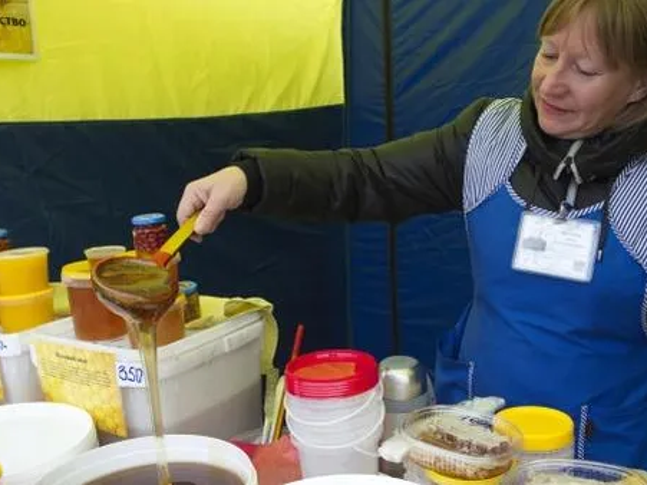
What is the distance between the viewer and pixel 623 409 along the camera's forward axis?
3.81 ft

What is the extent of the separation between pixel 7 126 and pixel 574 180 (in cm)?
113

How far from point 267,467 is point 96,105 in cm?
106

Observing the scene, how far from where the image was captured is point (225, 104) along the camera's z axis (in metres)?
2.15

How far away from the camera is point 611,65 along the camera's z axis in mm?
1101

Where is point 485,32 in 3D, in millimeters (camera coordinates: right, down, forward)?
(493, -639, 2197)

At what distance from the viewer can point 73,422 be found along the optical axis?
1094 mm

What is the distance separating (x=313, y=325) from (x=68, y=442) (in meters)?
1.62

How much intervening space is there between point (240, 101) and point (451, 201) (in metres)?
1.01

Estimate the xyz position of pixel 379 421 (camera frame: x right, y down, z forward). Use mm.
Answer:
(71, 226, 919)

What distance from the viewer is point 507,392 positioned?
1221 millimetres

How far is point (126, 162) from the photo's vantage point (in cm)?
184

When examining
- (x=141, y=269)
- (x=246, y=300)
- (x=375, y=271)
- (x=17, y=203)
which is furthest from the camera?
(x=375, y=271)

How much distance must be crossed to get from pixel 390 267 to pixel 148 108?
3.52 feet

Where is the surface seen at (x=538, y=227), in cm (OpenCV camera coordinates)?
(35, -2, 118)

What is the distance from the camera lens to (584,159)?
113 centimetres

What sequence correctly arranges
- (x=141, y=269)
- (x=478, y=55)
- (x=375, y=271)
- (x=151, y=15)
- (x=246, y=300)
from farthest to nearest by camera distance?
1. (x=375, y=271)
2. (x=478, y=55)
3. (x=151, y=15)
4. (x=246, y=300)
5. (x=141, y=269)

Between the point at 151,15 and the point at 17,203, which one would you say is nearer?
the point at 17,203

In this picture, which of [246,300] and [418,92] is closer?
[246,300]

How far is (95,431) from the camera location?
42.1 inches

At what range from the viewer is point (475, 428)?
0.86m

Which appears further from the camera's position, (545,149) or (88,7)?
(88,7)

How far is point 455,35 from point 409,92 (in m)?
0.24
